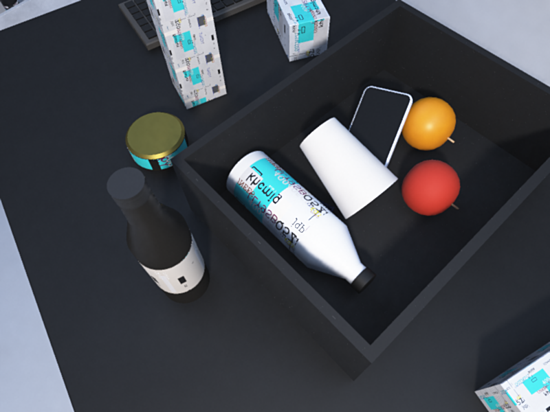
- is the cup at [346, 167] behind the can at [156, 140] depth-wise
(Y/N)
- N
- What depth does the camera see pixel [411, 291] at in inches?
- 20.8 inches
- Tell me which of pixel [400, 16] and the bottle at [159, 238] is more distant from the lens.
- Pixel [400, 16]
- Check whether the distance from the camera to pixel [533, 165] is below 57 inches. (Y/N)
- Y
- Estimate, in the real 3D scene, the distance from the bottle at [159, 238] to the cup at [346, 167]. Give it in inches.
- 9.1 inches
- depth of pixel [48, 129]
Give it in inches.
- 26.4 inches
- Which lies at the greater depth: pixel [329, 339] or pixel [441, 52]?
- Pixel [441, 52]
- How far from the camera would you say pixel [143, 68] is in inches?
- 28.7 inches
